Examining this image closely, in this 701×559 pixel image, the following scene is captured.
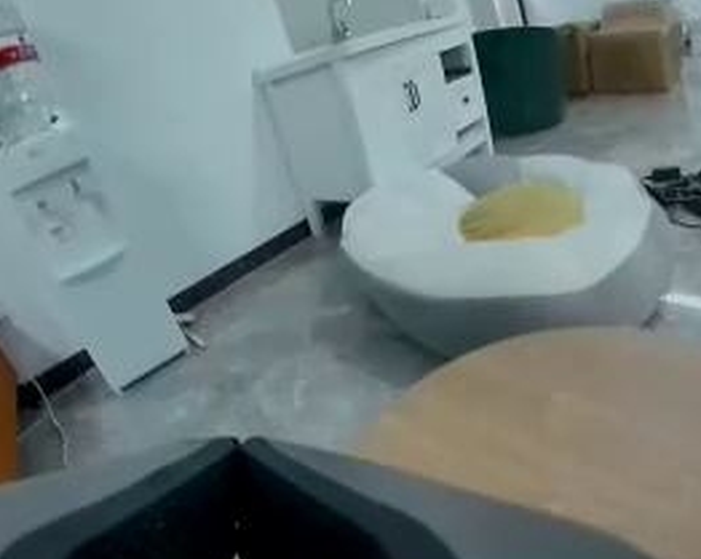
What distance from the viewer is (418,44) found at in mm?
1539

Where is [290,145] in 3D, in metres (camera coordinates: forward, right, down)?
(1.668, -0.246, -0.578)

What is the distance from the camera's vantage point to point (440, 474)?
0.299 m

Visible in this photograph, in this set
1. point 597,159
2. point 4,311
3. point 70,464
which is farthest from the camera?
point 597,159

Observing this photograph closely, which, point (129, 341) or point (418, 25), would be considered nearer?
point (129, 341)

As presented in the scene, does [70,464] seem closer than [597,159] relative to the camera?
Yes

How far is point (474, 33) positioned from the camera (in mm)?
2027

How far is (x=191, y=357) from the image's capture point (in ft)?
4.176

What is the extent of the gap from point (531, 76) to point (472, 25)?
1142 millimetres

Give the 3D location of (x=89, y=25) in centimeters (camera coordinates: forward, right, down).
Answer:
(102.7, -86.1, -88.3)

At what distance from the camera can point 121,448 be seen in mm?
947

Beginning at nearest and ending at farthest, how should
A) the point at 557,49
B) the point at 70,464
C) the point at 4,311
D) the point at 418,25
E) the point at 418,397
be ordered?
1. the point at 418,397
2. the point at 70,464
3. the point at 4,311
4. the point at 418,25
5. the point at 557,49

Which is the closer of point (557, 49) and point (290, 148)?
point (290, 148)

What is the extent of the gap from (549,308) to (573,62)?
2.994 meters

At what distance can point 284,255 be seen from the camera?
1806 millimetres

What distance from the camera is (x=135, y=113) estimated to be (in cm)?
122.4

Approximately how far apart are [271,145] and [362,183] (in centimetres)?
46.4

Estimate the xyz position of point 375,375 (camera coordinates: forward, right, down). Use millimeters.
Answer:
(1039, 68, 244)

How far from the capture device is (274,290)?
1556mm

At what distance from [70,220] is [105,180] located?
329 mm

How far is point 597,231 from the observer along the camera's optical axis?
0.934 metres

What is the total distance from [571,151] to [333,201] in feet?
4.419

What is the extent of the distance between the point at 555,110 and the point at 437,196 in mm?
1642
